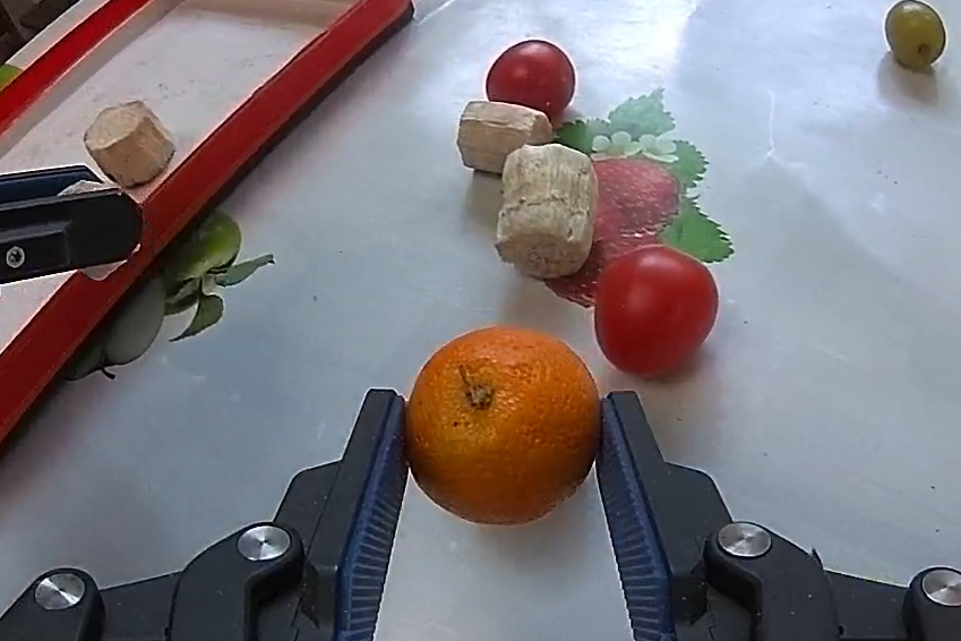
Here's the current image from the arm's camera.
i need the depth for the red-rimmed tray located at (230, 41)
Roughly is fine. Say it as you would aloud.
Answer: Thirty-five centimetres
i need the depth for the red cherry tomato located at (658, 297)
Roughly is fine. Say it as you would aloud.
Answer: Seventeen centimetres
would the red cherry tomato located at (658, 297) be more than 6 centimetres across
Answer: No
